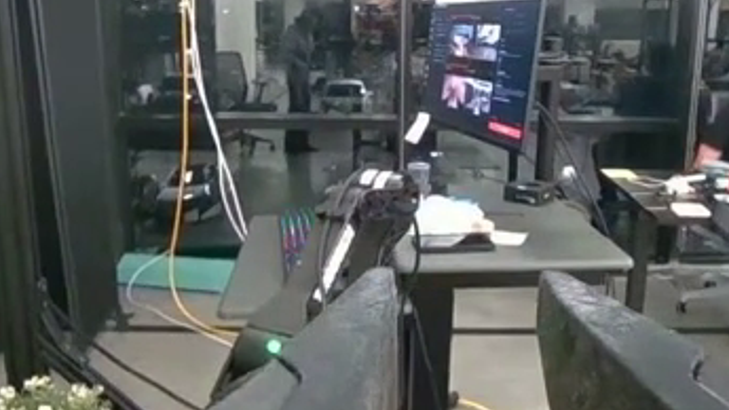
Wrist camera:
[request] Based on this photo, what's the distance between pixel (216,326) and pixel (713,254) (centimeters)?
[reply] 266.6 centimeters
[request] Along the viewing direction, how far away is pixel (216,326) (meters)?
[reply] 3.451 meters
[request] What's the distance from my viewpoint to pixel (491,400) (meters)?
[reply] 2.738 meters
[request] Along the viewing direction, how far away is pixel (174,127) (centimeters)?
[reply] 367.8 centimeters
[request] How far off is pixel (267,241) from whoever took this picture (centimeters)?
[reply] 164.1 centimeters
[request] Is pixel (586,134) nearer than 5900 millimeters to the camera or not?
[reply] yes
